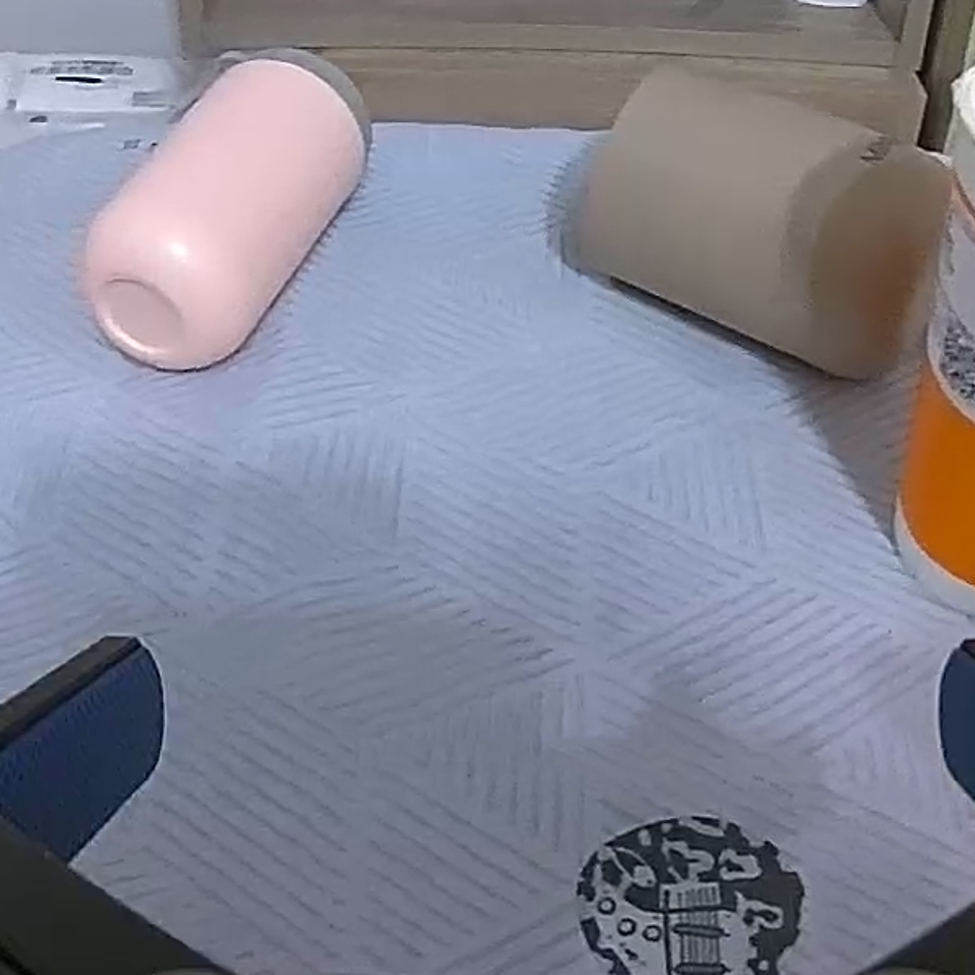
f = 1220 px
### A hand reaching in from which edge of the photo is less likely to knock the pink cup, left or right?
right

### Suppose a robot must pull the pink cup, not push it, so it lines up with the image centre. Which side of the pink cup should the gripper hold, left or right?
right

